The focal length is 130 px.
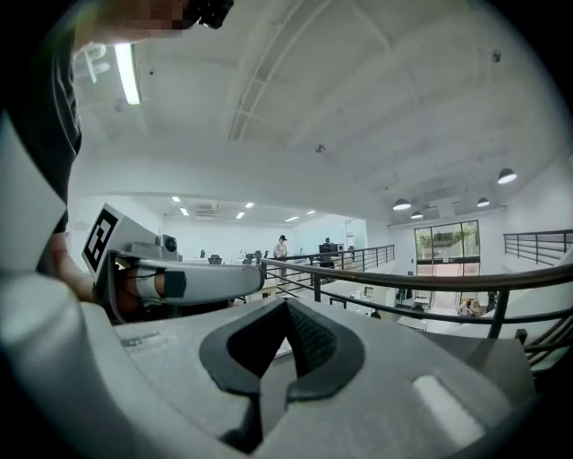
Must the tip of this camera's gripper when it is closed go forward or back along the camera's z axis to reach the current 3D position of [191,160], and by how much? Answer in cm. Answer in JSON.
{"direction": "forward", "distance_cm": 180.1}

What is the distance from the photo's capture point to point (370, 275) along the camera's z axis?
2.769 ft

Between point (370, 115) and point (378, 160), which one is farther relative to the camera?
point (378, 160)

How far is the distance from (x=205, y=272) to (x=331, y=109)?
298.2cm

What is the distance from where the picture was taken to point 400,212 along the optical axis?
18.004 feet

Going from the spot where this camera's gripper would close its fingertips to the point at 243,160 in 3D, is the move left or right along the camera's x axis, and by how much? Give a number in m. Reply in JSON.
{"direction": "left", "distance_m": 0.858}

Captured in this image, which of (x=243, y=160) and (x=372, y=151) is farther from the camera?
(x=372, y=151)

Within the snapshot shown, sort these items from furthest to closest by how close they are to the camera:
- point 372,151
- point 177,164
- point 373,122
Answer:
point 372,151 → point 373,122 → point 177,164

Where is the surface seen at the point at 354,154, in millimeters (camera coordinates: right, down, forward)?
(1756, -2008, 3144)

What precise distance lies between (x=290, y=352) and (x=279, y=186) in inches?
109.23

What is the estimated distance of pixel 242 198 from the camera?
94.77 inches

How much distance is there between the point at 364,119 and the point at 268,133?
200.4 cm

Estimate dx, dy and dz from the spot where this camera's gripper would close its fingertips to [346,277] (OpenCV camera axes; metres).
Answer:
(0.468, 0.328, 0.897)

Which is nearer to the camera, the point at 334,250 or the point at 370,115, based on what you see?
the point at 370,115

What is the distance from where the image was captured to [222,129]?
1.968 m

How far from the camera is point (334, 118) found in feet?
7.028

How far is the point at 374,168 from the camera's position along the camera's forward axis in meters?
3.625

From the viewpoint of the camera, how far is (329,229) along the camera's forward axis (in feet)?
18.449

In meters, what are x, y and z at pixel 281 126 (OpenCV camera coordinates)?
(-0.134, -2.030, 2.296)

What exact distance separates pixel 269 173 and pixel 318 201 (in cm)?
143.6

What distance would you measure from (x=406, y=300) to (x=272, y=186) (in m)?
8.130

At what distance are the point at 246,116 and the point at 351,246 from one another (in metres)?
5.397

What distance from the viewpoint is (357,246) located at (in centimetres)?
507.9

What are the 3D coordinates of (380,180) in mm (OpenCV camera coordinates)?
(3283, -1761, 4160)

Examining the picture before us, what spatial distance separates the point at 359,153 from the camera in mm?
3101

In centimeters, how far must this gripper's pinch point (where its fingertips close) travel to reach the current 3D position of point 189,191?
253.3

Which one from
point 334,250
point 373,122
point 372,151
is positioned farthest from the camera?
point 334,250
